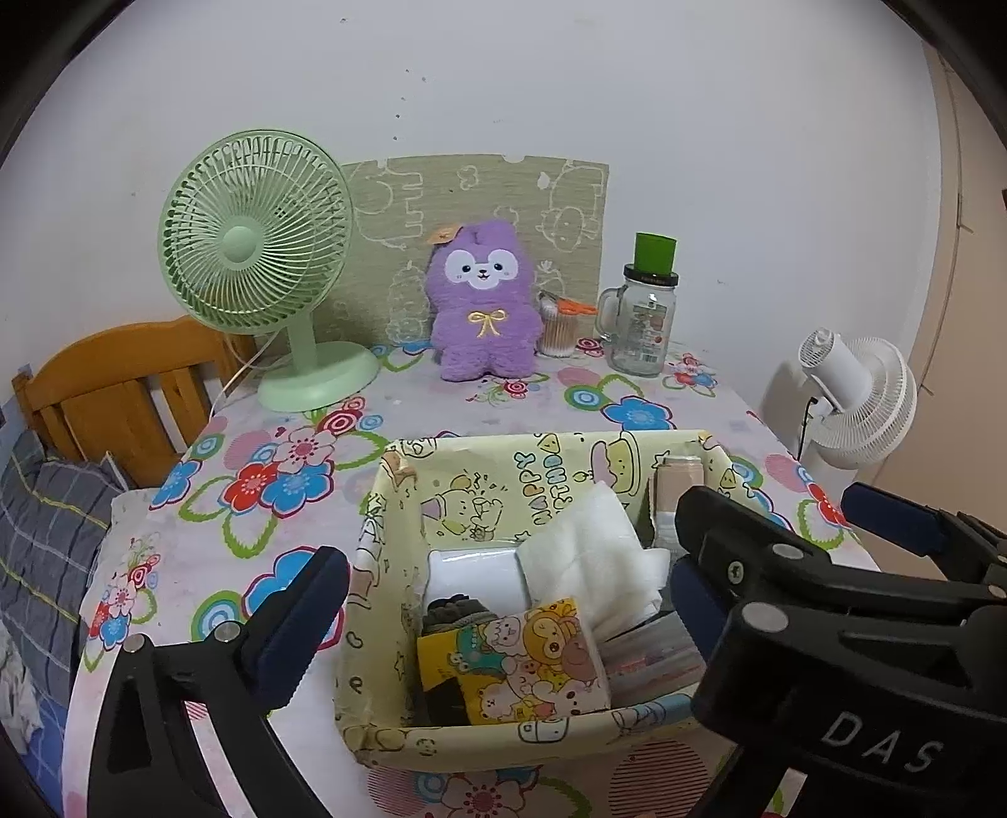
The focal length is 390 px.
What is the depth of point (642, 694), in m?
0.131
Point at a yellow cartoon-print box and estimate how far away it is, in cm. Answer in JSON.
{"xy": [491, 733], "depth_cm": 8.8}
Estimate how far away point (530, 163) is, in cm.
43.3
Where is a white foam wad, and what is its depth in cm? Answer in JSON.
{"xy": [589, 557], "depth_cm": 17.4}
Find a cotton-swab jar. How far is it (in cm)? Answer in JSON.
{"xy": [559, 328], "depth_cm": 50.0}
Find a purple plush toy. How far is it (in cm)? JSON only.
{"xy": [482, 302], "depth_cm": 43.1}
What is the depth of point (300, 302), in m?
0.332
